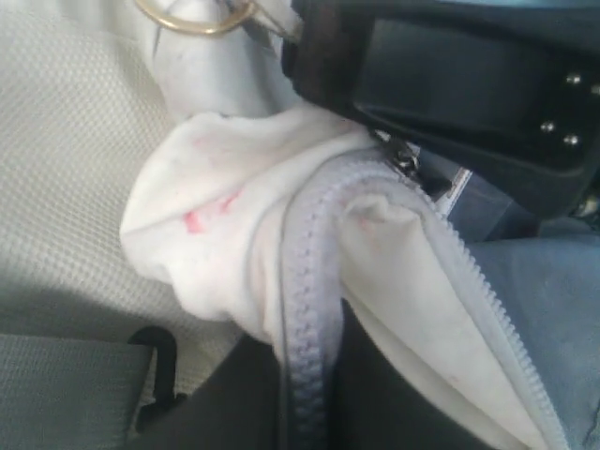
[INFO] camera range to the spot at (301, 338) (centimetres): 8.3
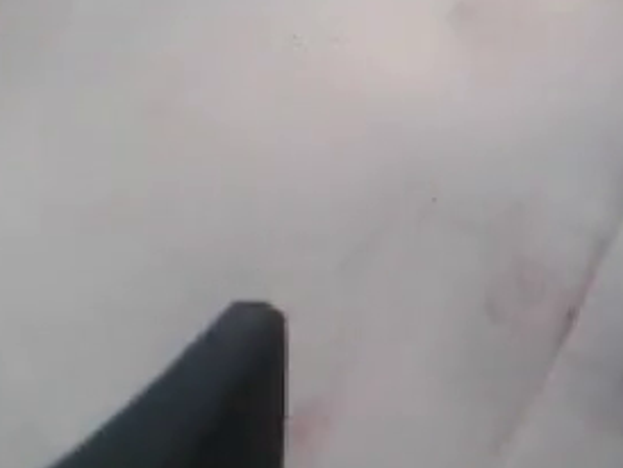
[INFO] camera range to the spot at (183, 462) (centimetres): 8.8
